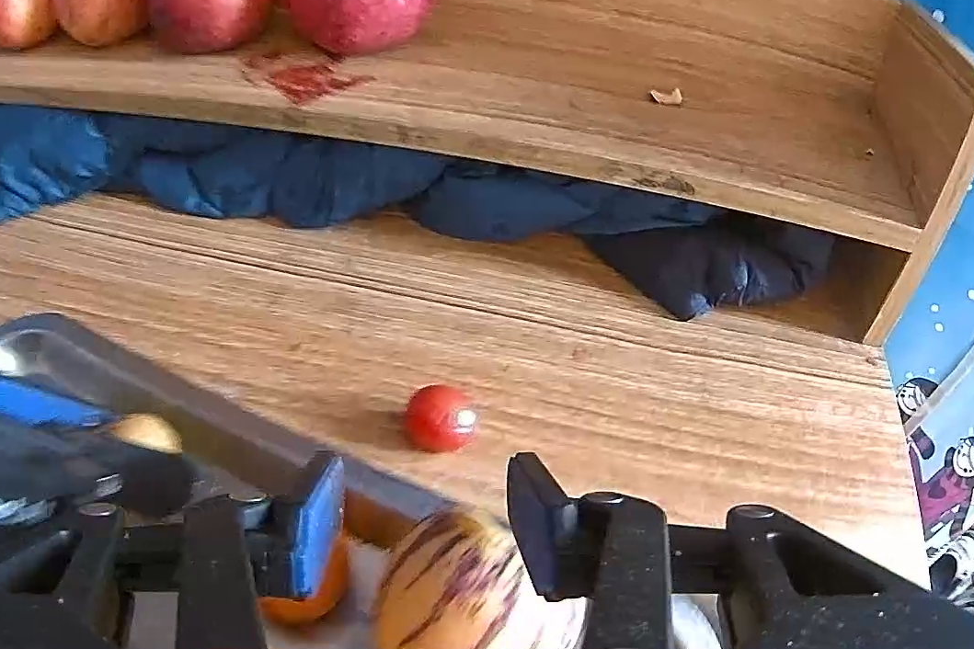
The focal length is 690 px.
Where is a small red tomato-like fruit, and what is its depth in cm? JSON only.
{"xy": [441, 418], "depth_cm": 22.8}
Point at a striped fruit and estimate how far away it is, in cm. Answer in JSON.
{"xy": [455, 593], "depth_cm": 14.9}
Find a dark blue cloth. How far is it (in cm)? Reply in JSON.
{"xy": [695, 256], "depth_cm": 28.2}
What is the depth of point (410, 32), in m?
0.302
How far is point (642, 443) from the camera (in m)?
0.239
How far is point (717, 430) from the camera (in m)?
0.242
